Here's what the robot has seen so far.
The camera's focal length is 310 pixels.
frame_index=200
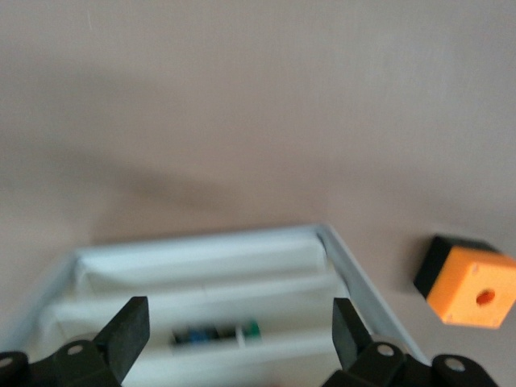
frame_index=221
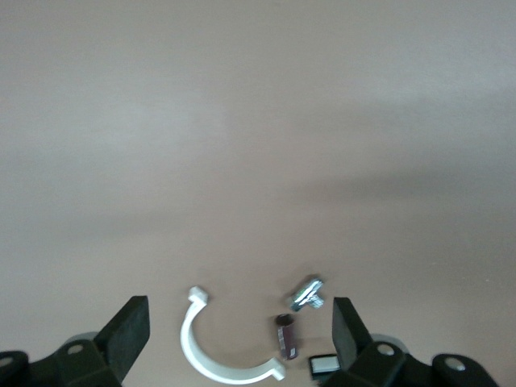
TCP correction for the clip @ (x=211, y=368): left 6.8 cm, then down 23.8 cm
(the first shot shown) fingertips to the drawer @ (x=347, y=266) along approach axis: 11.5 cm
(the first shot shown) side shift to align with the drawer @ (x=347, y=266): right 8.8 cm
